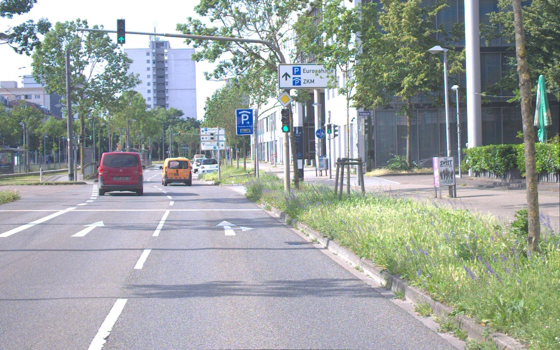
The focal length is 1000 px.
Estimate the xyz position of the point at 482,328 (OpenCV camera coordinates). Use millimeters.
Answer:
(1656, 1261, 8088)

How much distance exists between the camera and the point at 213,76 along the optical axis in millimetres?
37302

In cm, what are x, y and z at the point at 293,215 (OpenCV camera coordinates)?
(38, 109, 2466)

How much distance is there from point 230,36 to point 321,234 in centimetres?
1820

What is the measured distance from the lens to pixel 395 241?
47.6 feet

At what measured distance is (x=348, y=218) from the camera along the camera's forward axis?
64.7 ft

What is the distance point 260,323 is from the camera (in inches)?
372

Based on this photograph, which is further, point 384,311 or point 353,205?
point 353,205

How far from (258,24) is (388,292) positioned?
2462cm

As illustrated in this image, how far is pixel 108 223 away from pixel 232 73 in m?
14.3

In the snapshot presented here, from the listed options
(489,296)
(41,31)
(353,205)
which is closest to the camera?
(489,296)

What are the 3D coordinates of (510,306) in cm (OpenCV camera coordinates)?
(195, 113, 840)

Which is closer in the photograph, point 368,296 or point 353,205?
point 368,296

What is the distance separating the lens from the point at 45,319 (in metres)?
9.62

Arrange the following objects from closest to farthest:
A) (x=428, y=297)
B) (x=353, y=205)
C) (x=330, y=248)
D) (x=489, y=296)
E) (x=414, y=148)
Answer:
(x=489, y=296) → (x=428, y=297) → (x=330, y=248) → (x=353, y=205) → (x=414, y=148)

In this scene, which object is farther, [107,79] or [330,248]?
[107,79]

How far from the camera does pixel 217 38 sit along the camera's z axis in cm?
3383

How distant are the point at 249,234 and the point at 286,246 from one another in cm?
254

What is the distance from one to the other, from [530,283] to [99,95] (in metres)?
63.4

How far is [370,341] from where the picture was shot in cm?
848

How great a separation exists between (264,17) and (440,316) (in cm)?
2597

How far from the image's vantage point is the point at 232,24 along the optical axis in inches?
1414

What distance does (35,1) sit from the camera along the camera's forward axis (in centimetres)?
3678
